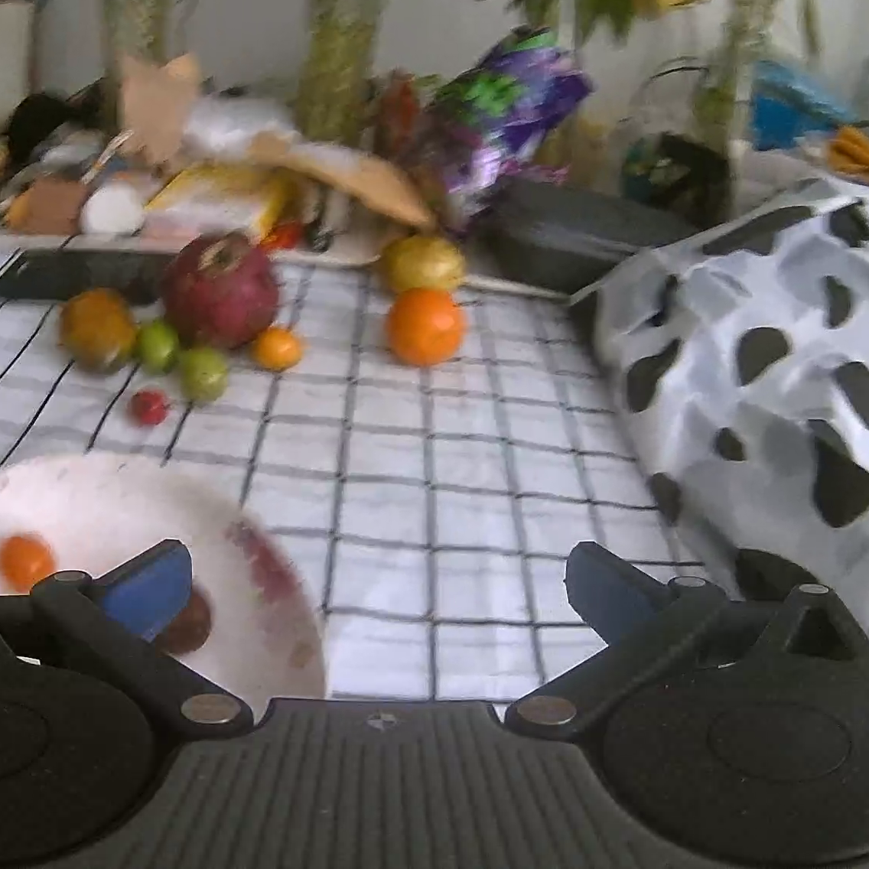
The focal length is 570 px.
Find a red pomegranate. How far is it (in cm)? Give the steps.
Location: (219, 290)
Endpoints: (164, 304), (274, 279)
Size in the image = sqrt((274 - 164)**2 + (304 - 279)**2) = 113 px
Physical size ~ 7.0 cm
Depth = focal length * physical size / size in the image = 570 * 7.0 / 113 = 35.3 cm
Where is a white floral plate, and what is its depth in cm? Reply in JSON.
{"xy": [101, 508], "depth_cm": 23.9}
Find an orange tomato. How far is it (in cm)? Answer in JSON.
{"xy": [24, 560], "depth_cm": 20.1}
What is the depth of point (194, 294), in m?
0.323
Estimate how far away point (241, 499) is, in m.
0.278
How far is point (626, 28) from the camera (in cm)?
47.4
